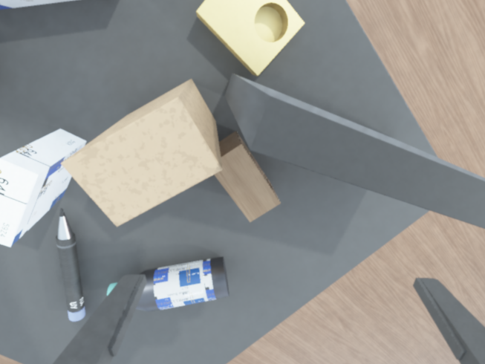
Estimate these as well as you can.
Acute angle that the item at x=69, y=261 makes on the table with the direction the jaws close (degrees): 83°
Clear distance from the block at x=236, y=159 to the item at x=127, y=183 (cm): 2 centimetres
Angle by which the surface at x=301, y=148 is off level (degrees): 0°
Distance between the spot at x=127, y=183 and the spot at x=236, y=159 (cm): 12 centimetres
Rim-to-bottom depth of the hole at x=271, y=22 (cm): 2 centimetres
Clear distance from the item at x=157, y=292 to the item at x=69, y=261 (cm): 4 centimetres
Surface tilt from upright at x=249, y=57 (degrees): 90°
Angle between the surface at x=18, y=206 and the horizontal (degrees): 0°
